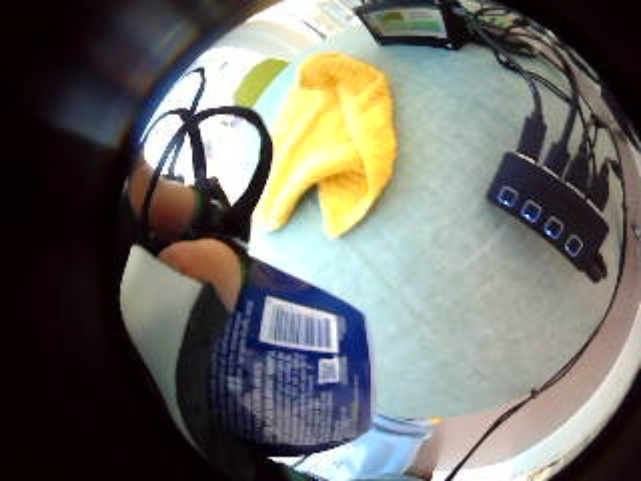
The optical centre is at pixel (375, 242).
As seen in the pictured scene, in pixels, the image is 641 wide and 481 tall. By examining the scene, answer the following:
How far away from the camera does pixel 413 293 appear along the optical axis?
144 mm

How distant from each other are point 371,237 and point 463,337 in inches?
5.25

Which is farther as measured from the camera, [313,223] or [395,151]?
[313,223]

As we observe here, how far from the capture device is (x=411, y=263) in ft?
0.470

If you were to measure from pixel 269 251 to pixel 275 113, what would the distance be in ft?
1.009

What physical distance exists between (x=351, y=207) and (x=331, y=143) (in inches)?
2.94

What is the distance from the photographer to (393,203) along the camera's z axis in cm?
14.6

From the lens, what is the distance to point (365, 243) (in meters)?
0.163

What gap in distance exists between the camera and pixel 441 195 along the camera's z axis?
0.412 feet

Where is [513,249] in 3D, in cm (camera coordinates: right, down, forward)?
(11.0, 0.6, 10.0)

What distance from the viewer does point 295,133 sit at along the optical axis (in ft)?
0.611

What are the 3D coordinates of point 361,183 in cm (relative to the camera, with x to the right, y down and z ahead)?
(-1.3, -5.5, 14.5)

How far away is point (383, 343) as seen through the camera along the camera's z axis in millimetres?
161

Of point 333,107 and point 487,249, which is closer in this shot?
point 487,249

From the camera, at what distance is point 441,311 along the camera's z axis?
0.436 feet

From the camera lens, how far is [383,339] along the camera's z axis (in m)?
0.161

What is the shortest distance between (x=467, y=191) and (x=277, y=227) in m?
0.240

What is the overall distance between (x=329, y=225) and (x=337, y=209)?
18 millimetres

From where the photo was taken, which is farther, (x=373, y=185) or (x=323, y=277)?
(x=323, y=277)

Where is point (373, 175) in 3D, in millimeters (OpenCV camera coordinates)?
(-2, -53, 123)

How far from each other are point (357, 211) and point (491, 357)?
0.200m
